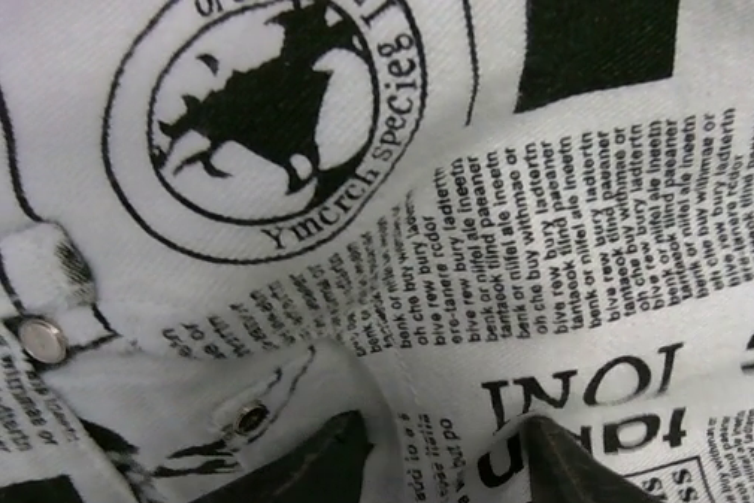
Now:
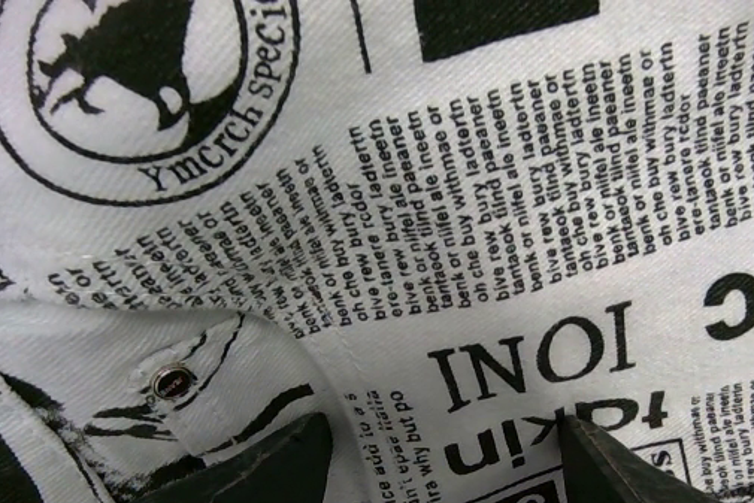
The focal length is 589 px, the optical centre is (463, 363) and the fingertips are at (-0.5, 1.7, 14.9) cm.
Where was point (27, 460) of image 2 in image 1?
out of view
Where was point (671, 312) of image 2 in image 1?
[716, 354]
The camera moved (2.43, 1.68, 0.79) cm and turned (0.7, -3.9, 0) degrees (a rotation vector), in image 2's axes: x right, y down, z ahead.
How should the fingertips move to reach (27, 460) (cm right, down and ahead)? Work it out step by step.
Same point in image 1: out of view, so can't triangulate
Depth by eye ~ 13.7 cm
Right of the camera ~ -10.3 cm
Down from the camera ~ 2.3 cm
From the fingertips = (right, down, depth) - fingertips = (-10.3, 2.3, 13.7) - (-0.5, 1.7, 14.9) = (-9.8, 0.6, -1.2) cm
Would the fingertips close on that exact spot? no
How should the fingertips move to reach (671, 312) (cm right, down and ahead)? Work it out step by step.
Same point in image 1: (716, 354)
Lens distortion: small
Corrected for the turn = (716, 354) rotated by (-0.7, 3.9, 0) degrees = (765, 361)
Disparity in x = 765 - 671 = 94 px
Pixels from centre = 765 - 463 = 302 px
Depth = (focal length * move right - pixels from centre * move ahead) / disparity = (589 * 2.43 - 302 * 0.79) / 94 = (1431.27 - 238.58) / 94 = 1192.69 / 94 = 12.7 cm
Right of the camera = (x - centre x) * depth / focal length = (671 - 463) * 12.7 / 589 = 4.5 cm
Down from the camera = (y - centre y) * depth / focal length = (312 - 363) * 12.7 / 589 = -1.1 cm
From the fingertips = (right, down, depth) - fingertips = (4.5, -1.1, 12.7) - (-0.5, 1.7, 14.9) = (5.0, -2.8, -2.2) cm
Would the fingertips close on that exact spot? no
